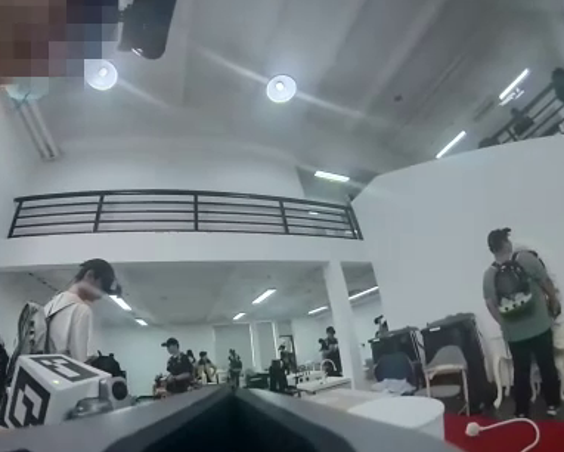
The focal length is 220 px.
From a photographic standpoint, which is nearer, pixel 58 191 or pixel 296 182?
pixel 58 191

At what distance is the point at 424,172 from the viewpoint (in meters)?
2.97

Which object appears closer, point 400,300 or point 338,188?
point 400,300

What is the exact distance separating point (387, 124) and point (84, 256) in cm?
603.3

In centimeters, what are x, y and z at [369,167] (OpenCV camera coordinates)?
(196.5, -134.2, 507.0)

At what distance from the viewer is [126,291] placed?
3.26m

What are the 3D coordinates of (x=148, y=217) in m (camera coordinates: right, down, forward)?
(-1.837, -0.182, 2.812)

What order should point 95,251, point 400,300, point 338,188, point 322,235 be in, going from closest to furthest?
point 95,251
point 400,300
point 322,235
point 338,188

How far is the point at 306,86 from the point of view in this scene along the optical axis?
3920mm

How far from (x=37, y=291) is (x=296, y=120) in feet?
18.30

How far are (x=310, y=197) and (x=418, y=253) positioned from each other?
81.55 inches

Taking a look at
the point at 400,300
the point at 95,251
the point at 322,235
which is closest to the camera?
the point at 95,251

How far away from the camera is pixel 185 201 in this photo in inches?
124.26

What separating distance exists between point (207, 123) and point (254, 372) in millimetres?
5165

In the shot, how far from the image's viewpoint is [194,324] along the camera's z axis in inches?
186.34

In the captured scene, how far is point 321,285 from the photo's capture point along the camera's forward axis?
4585mm

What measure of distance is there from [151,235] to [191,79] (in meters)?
2.58

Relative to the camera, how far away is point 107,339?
3758 mm

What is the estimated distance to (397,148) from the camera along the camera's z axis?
17.696ft

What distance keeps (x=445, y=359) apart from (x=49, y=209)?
5.09 m

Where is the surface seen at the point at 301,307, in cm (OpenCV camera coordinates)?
(51.4, 192.5, 509.4)

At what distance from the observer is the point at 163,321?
4.47 meters

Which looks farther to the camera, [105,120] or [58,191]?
[105,120]
